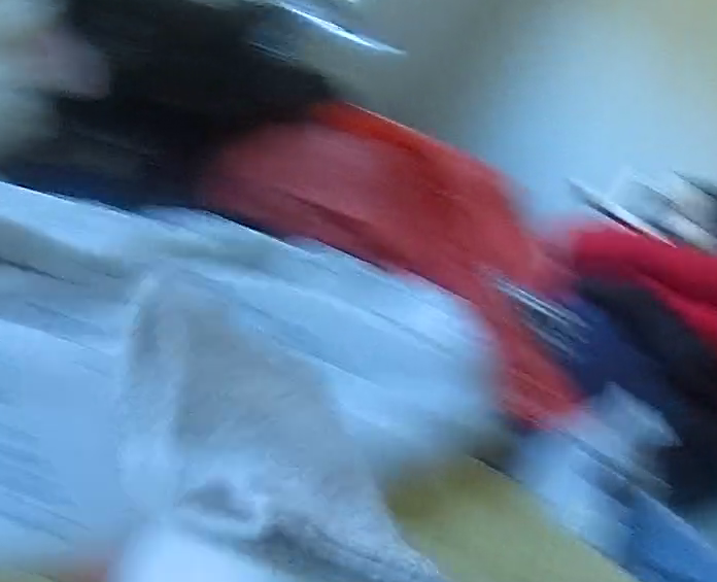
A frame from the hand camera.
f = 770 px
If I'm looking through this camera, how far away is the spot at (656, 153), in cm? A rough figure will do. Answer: 221 centimetres
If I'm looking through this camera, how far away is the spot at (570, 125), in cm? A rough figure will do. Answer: 238 centimetres
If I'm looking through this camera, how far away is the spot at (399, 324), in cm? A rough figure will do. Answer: 52 centimetres
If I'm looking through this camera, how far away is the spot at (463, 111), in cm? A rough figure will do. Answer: 261 centimetres
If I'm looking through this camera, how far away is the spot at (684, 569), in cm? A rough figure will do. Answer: 67 centimetres
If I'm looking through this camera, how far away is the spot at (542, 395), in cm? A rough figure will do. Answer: 74 centimetres
